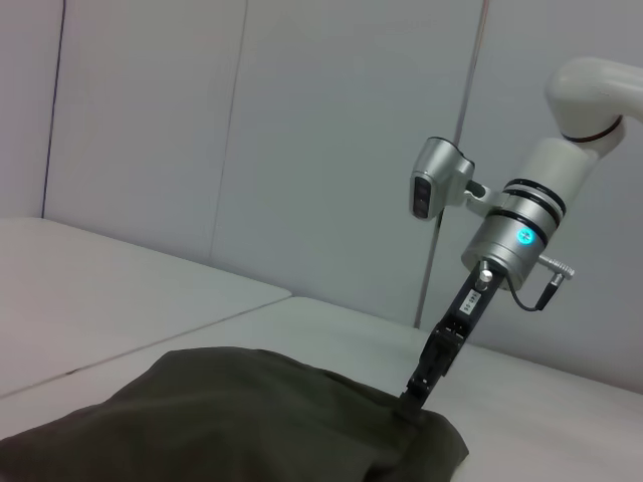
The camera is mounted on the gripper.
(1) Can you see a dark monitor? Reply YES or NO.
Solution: NO
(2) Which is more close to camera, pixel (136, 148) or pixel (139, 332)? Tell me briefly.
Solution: Pixel (139, 332).
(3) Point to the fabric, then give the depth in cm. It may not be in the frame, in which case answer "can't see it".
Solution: (392, 428), 51.9 centimeters
